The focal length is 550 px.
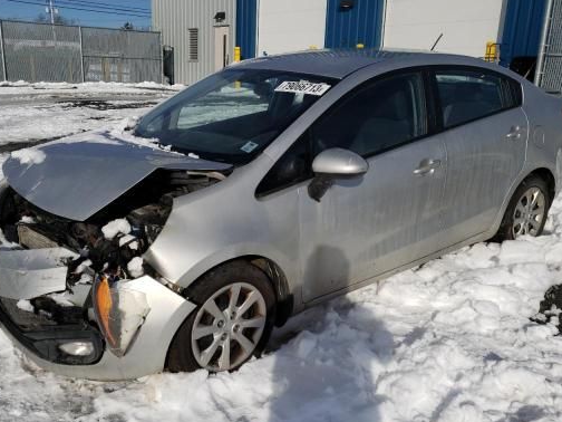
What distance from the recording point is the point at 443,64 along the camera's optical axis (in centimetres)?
392

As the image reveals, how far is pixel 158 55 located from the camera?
2575cm

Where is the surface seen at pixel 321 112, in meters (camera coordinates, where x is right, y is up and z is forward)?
(0.23, 0.56, 3.16)

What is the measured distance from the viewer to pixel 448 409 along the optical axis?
2.63 meters

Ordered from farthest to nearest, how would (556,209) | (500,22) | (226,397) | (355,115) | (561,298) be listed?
1. (500,22)
2. (556,209)
3. (561,298)
4. (355,115)
5. (226,397)

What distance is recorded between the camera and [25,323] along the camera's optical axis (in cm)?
270

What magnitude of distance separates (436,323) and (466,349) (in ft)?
1.15

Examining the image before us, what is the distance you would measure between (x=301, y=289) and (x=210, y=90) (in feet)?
5.83

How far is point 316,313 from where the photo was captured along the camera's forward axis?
354 centimetres

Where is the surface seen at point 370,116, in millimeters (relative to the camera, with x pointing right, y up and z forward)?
(550, 578, 3419)

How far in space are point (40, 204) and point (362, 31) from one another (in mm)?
13736

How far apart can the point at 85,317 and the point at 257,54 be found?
18.3 metres

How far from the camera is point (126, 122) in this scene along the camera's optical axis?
13.2 feet

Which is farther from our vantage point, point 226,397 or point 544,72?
point 544,72

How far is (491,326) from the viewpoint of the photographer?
3480 millimetres

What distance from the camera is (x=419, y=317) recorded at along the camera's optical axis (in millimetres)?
3561

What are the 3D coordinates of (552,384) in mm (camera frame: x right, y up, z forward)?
(1405, -898, 2874)

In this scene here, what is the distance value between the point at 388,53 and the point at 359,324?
1910 millimetres

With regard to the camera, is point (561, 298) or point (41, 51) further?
point (41, 51)

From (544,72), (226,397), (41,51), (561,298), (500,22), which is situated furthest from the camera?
(41,51)

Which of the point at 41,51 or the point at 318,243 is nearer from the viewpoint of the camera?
the point at 318,243

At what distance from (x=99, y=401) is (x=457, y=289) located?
2.48m

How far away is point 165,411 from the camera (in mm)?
2601
